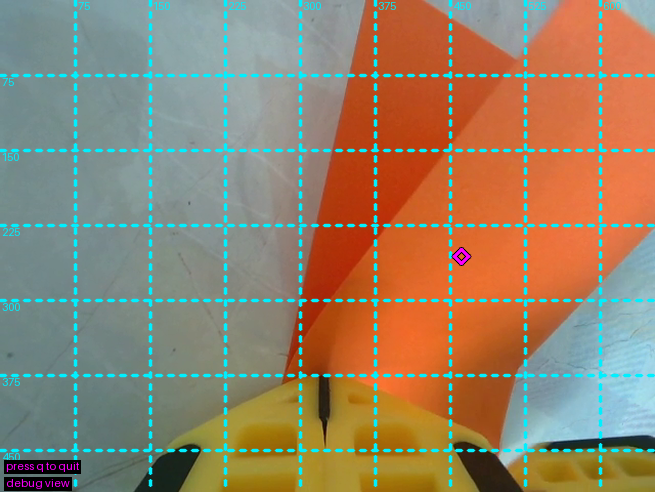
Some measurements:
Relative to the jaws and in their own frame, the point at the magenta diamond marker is 3.6 cm right, 2.4 cm up and 2.6 cm forward.
